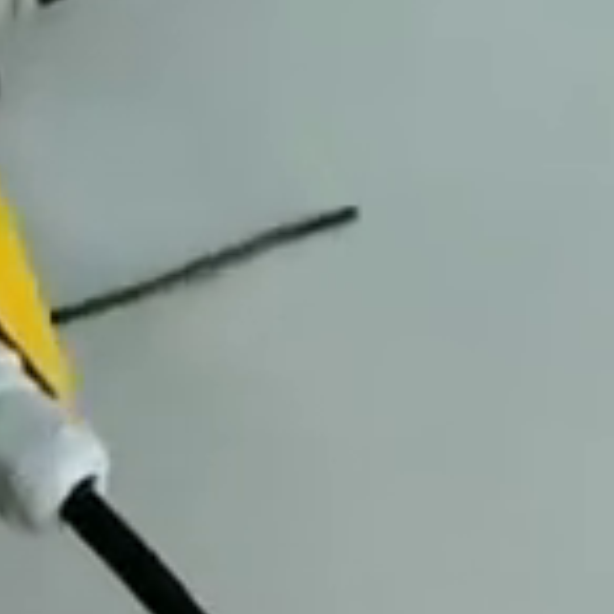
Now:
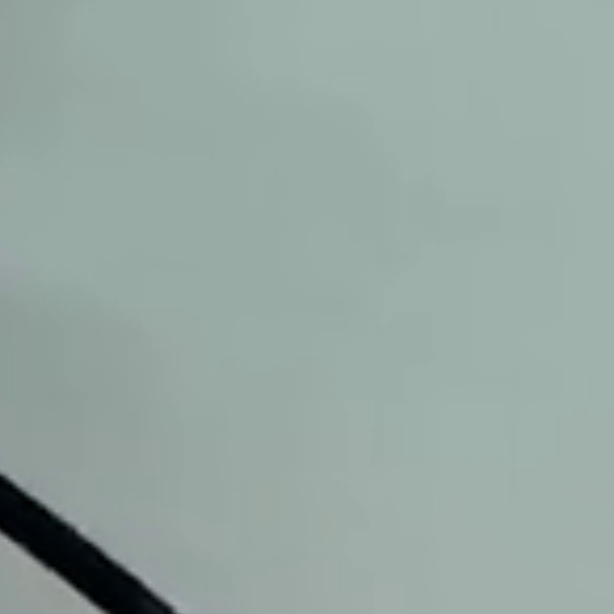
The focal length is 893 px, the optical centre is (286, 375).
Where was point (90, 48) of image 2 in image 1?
[264, 98]
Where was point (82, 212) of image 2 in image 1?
[245, 257]
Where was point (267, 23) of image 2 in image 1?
[434, 111]
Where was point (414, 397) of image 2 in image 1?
[531, 492]
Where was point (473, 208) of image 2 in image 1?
[604, 330]
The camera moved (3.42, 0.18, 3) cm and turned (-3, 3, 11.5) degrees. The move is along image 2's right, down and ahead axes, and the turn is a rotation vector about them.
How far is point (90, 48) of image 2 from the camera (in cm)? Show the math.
In image 1: (264, 98)
Lens distortion: too large to triangulate
Depth ≈ 45.0 cm
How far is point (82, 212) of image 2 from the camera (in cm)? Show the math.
In image 1: (245, 257)
Lens distortion: too large to triangulate
Depth ≈ 35.9 cm
